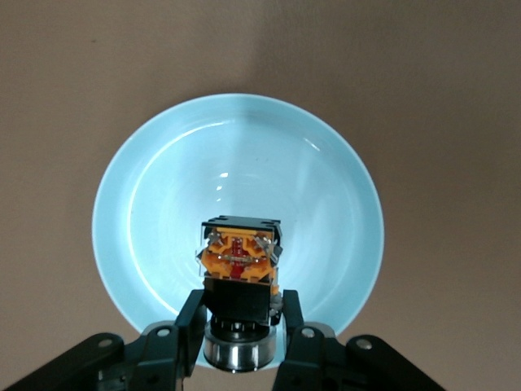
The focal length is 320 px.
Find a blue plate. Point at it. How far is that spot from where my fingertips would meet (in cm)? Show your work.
Where the fingertips would meet: pixel (243, 318), depth ≈ 16.4 cm
Blue plate: pixel (230, 154), depth ≈ 20.1 cm
Forward = object depth - fingertip depth = 20.1 - 16.4 = 3.7 cm
Right of the fingertips ≈ -1.0 cm
Down from the fingertips ≈ -9.1 cm
Distance = √(forward² + right² + down²) = √(3.7² + (-1.0)² + (-9.1)²) = 9.9 cm
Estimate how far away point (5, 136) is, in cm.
20.5
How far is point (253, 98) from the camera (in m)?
0.184
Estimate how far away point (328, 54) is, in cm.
19.5
